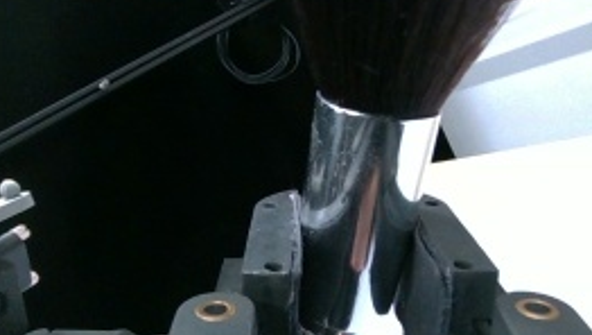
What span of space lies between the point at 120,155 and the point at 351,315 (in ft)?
4.37

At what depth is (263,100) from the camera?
5.249 ft

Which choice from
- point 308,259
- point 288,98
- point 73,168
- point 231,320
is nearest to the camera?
point 231,320

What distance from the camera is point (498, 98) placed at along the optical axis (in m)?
1.66

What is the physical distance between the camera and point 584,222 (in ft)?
1.21

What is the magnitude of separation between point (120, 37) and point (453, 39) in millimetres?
1402

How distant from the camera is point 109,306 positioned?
127.9 centimetres

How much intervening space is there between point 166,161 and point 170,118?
0.12m

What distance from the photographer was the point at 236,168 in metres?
1.52

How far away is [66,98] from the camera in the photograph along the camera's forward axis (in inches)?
48.87

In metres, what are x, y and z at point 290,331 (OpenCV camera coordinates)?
(-0.001, 0.026, 0.076)

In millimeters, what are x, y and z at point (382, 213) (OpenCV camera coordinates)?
(15, 8, 82)

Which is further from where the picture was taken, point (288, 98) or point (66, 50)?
point (288, 98)

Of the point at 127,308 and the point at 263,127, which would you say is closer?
the point at 127,308

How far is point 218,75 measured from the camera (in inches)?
59.81

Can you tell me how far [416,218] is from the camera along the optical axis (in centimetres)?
8.9

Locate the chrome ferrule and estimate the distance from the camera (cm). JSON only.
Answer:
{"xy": [358, 236], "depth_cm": 8.3}

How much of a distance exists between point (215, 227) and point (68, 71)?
1.886 feet
